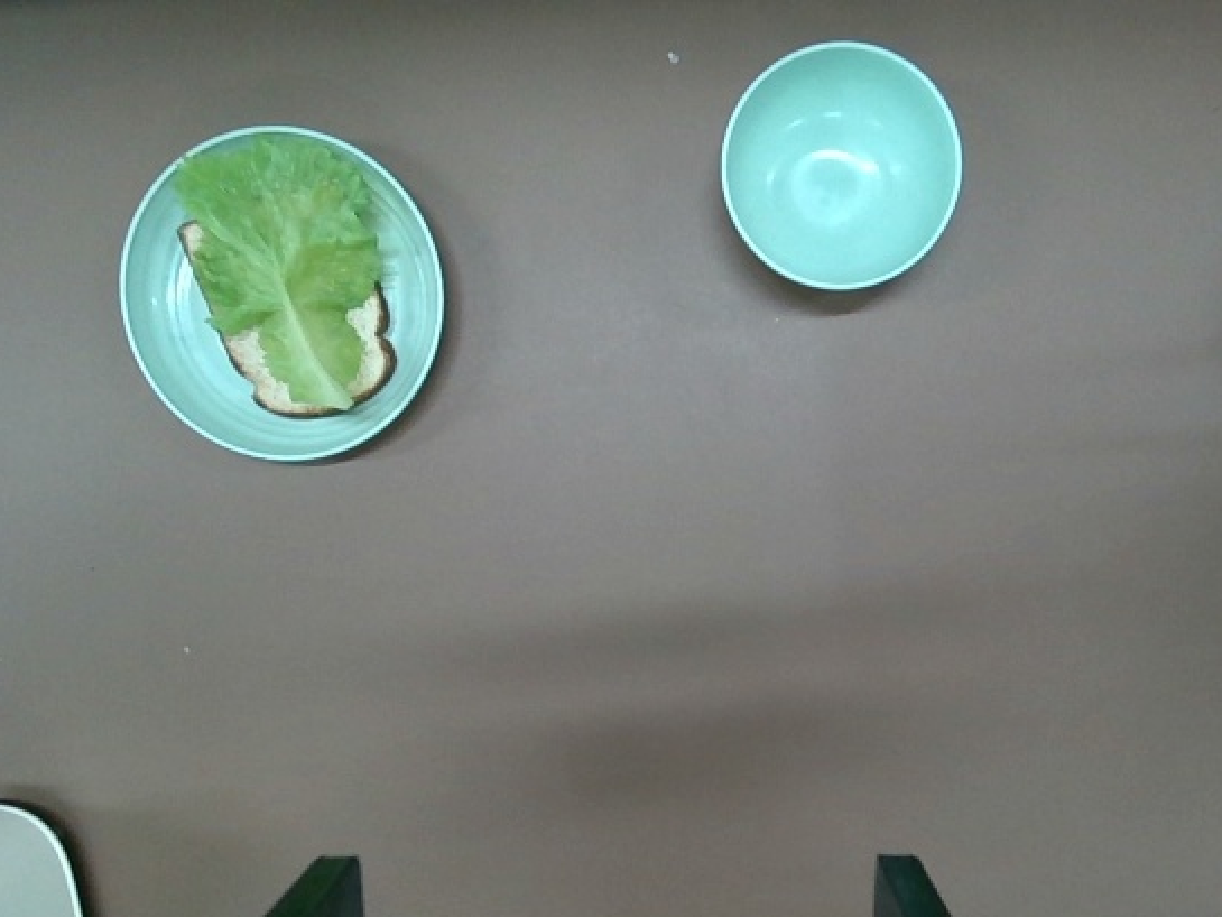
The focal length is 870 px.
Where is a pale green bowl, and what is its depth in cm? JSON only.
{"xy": [839, 144], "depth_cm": 52.0}
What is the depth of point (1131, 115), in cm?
52.9
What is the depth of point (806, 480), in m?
0.557
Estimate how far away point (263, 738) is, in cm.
58.5
